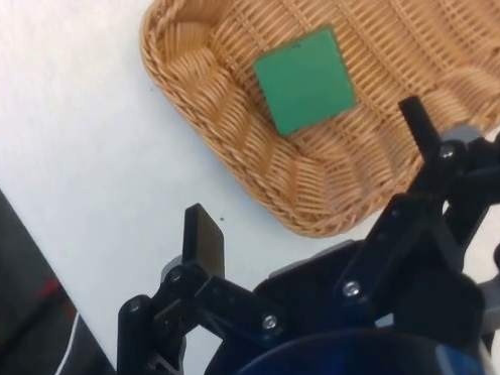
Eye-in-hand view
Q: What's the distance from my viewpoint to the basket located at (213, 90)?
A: roughly 42.2 cm
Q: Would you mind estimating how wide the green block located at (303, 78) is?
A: roughly 5.1 cm
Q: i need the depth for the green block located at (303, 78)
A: roughly 37.6 cm
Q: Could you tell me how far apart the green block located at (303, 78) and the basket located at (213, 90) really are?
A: roughly 7.2 cm
